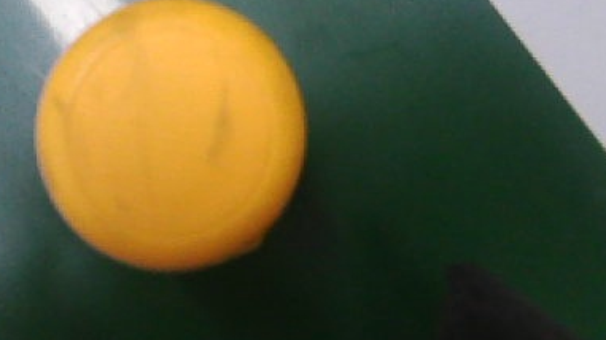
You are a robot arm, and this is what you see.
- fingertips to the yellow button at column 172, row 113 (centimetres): 3.4
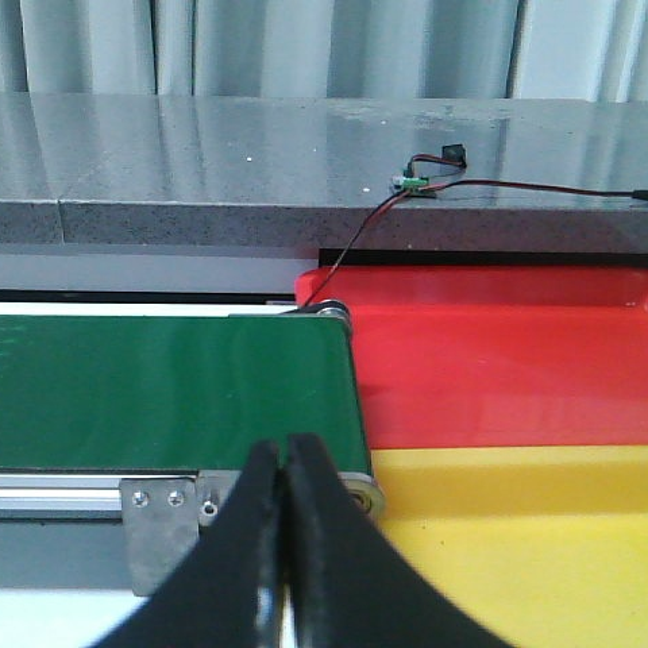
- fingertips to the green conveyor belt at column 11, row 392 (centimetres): 27.1
